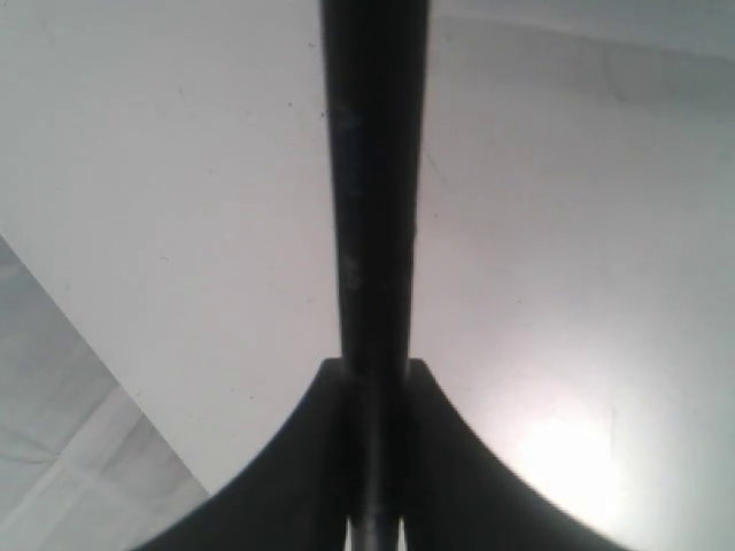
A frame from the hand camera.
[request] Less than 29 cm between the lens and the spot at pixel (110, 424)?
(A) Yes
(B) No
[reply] (B)
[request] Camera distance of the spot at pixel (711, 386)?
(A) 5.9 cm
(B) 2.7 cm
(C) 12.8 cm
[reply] (C)
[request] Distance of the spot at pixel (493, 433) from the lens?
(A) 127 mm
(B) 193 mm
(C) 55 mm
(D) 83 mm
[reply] (B)
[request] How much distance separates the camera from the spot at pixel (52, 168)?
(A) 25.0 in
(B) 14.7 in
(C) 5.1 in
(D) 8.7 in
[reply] (D)
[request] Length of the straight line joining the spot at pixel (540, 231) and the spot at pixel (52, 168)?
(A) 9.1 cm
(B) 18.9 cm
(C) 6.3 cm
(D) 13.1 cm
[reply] (B)
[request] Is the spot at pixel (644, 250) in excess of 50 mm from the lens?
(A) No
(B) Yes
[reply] (B)
